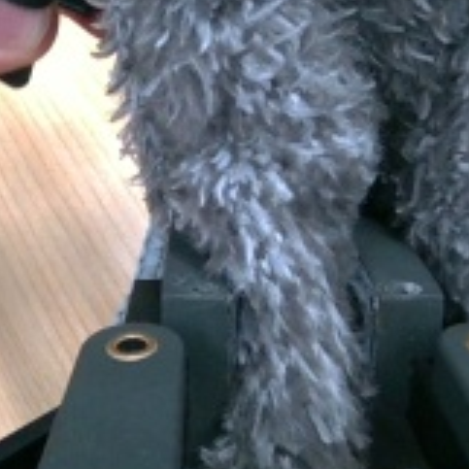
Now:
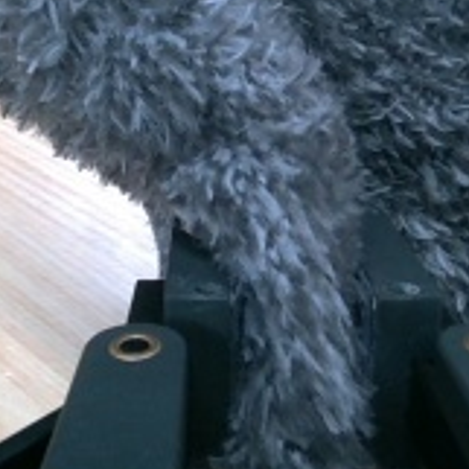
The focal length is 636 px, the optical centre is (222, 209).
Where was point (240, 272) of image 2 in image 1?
moved
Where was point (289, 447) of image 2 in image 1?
moved
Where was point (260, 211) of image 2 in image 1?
moved
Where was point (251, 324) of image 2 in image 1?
moved
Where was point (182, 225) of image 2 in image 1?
on the gripper
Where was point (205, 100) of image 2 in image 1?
moved
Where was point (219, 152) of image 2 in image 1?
moved
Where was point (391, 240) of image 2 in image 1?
on the gripper
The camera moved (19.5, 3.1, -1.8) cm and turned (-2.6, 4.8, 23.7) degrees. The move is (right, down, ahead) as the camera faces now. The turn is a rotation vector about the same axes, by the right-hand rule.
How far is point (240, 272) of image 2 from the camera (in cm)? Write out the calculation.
In image 1: it moved, so can't triangulate
Depth ≈ 8.0 cm
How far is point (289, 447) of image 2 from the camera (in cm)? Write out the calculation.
In image 1: it moved, so can't triangulate
Depth ≈ 7.7 cm
